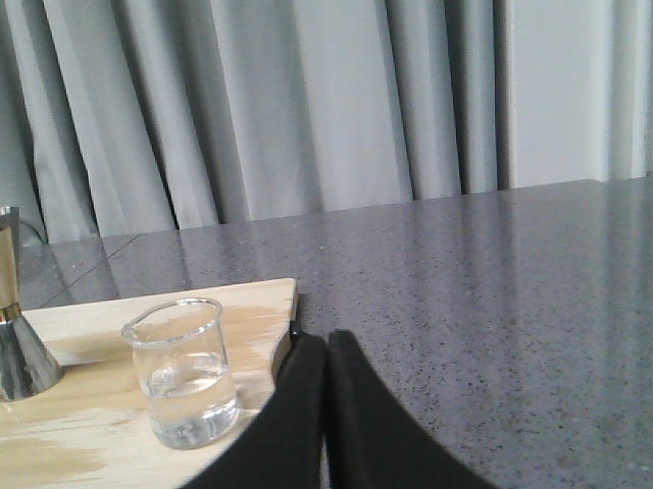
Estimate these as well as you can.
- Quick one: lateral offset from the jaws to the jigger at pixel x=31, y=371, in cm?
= left: 18.7
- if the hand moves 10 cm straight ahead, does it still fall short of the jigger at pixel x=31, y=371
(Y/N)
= Y.
